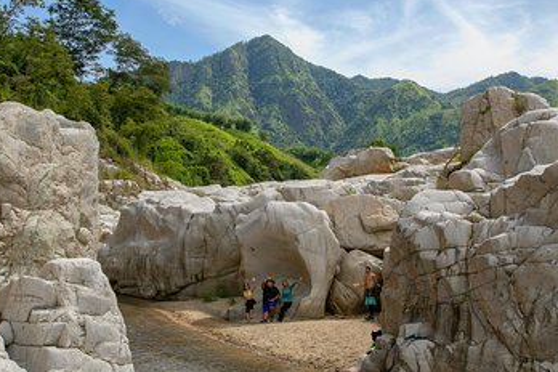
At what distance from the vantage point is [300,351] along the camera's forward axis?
21185 millimetres

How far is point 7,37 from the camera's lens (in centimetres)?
4562

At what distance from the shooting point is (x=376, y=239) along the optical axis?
90.2 feet

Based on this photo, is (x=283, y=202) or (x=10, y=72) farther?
(x=10, y=72)

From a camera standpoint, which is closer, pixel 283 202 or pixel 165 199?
pixel 283 202

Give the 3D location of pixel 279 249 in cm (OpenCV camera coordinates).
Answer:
(4, 245, 2661)

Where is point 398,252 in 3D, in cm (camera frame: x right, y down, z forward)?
(333, 186, 1915)

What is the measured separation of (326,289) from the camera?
25.6 meters

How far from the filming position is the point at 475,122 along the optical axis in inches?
1319

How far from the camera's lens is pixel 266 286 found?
2511 centimetres

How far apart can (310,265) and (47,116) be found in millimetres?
14361

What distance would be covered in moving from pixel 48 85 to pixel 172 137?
100.0 ft

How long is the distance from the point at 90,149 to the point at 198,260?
15.8m

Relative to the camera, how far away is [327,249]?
84.3 ft

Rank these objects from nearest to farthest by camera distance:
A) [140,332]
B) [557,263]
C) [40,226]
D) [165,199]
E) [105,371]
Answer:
[105,371] → [40,226] → [557,263] → [140,332] → [165,199]

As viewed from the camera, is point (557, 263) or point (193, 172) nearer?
point (557, 263)

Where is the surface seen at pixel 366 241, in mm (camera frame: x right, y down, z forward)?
(3488, 2211, 27440)

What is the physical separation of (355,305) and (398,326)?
6292 millimetres

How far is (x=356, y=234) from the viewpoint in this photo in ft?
90.2

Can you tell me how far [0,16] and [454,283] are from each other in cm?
3886

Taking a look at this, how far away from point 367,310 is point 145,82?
44656 mm

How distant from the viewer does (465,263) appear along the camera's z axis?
1718 cm

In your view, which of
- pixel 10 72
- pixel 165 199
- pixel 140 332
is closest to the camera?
pixel 140 332
